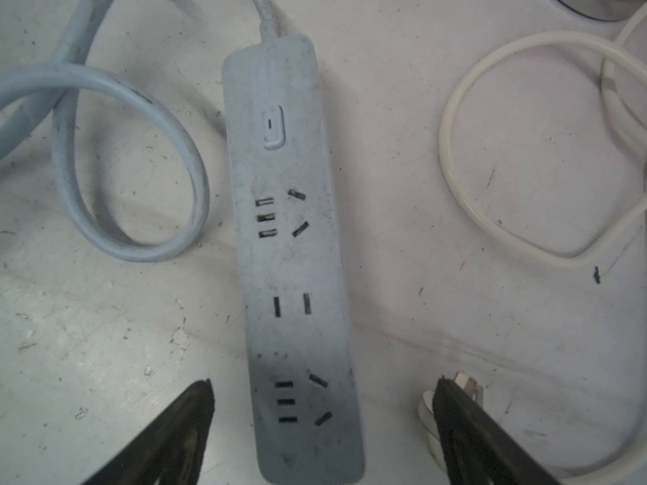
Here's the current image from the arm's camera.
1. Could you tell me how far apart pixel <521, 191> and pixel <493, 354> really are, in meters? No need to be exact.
roughly 0.10 meters
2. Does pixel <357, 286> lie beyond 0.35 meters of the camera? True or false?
False
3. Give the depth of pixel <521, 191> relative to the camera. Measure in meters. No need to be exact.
Somewhere near 0.17 meters.
